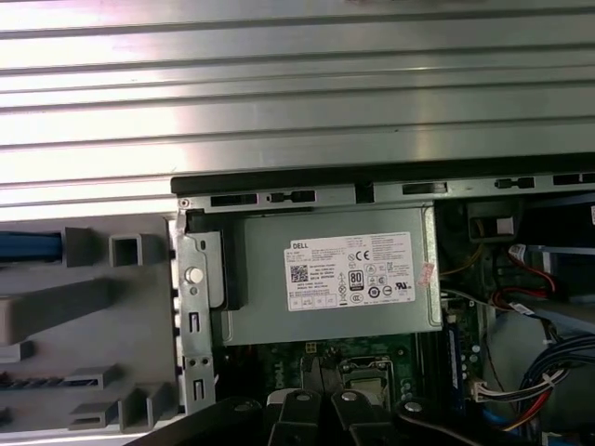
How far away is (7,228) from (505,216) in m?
0.447

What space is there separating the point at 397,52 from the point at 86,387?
1.503ft

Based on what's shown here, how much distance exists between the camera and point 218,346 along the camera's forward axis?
0.220 metres

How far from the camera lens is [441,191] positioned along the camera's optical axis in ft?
0.708

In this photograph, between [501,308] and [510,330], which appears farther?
[510,330]

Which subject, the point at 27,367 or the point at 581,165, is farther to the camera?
the point at 27,367

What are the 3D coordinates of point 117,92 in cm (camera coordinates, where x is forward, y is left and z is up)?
(38.1, 18.9, 14.1)

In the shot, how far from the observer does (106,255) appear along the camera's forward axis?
37.1 cm

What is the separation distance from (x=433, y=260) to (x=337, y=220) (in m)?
0.063

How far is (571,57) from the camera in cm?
39.2

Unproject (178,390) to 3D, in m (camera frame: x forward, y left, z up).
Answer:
(0.372, 0.121, -0.167)

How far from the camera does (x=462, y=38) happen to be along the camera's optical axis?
39.0 centimetres

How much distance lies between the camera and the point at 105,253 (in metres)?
0.372

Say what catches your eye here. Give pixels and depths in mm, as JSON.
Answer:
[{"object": "disk", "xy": [28, 243], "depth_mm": 294}]

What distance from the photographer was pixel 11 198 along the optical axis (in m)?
0.377

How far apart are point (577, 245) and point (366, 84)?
24.5 centimetres

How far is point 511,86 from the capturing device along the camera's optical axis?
0.390 m

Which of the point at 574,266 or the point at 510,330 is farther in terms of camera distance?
the point at 510,330
